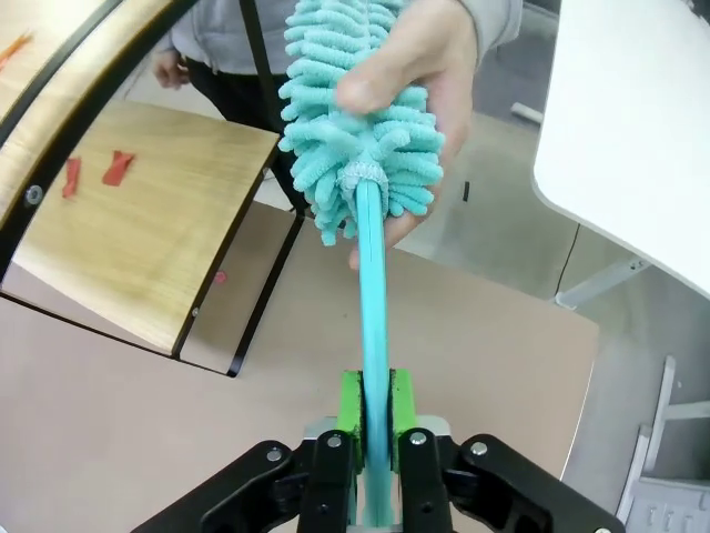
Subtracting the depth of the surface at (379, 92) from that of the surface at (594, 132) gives 39 cm.
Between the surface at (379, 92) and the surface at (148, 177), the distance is 25 cm.
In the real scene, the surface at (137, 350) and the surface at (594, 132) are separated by 74 cm, point to point.
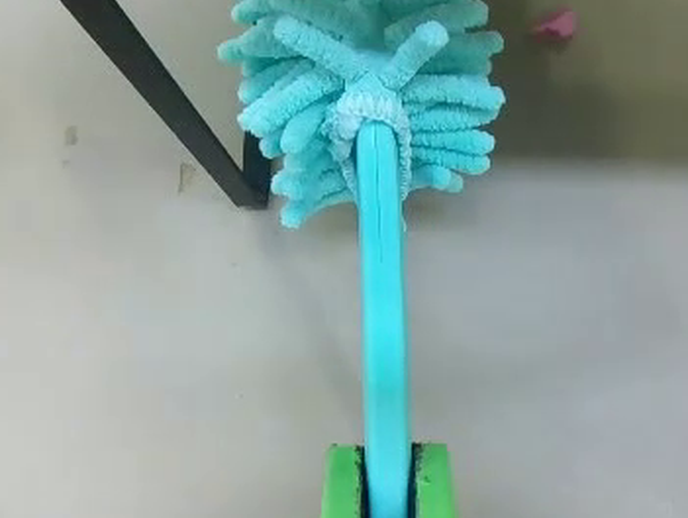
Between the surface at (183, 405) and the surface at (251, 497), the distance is 4 cm.
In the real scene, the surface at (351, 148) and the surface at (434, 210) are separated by 11 cm, point to point.
